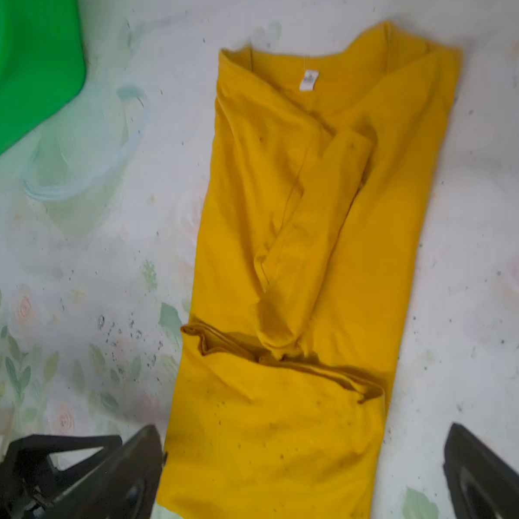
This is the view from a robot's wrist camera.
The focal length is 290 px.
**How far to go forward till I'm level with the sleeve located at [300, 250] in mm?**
164

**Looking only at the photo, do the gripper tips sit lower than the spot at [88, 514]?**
no

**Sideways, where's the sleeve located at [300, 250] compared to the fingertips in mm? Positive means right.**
1

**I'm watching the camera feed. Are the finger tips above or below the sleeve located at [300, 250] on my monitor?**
below

